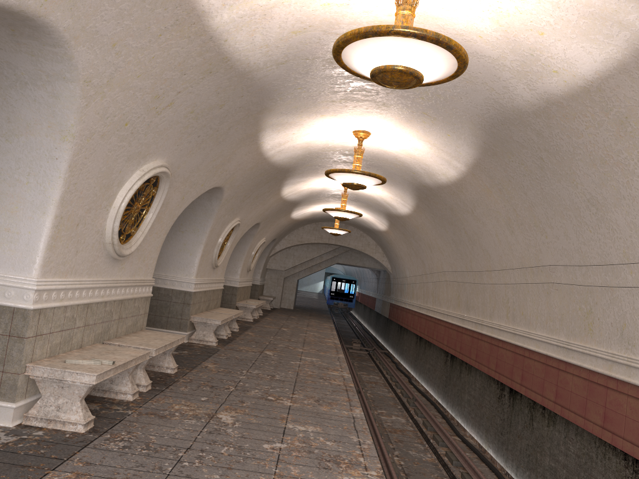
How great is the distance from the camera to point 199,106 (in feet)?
19.5

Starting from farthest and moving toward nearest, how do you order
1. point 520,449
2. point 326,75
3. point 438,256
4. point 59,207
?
1. point 438,256
2. point 520,449
3. point 326,75
4. point 59,207

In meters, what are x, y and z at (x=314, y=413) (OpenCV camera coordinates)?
(-0.05, 2.04, 6.48)

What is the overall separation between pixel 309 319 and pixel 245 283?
3590 millimetres

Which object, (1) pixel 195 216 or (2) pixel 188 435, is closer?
(2) pixel 188 435

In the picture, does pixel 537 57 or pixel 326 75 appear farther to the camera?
pixel 326 75

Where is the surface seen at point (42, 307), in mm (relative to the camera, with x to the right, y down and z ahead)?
(-2396, 590, 4780)

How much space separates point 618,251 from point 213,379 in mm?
5210

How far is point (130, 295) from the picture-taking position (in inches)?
278

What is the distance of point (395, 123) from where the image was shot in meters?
8.16

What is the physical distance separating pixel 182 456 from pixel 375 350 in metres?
17.7

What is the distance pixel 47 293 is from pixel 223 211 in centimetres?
588

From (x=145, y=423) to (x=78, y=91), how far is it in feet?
9.87

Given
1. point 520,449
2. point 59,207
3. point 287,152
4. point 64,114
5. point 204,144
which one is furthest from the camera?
point 287,152

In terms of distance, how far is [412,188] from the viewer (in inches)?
456

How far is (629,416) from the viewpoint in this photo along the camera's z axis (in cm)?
548

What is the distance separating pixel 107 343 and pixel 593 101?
560 cm

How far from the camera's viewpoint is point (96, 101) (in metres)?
4.35

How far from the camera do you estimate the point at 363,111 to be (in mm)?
7901

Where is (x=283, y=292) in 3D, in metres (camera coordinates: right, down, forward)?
(-1.66, 2.44, 25.58)

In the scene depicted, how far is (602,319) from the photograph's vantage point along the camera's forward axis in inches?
243

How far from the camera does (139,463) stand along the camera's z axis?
416 centimetres

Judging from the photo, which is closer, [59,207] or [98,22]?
[98,22]
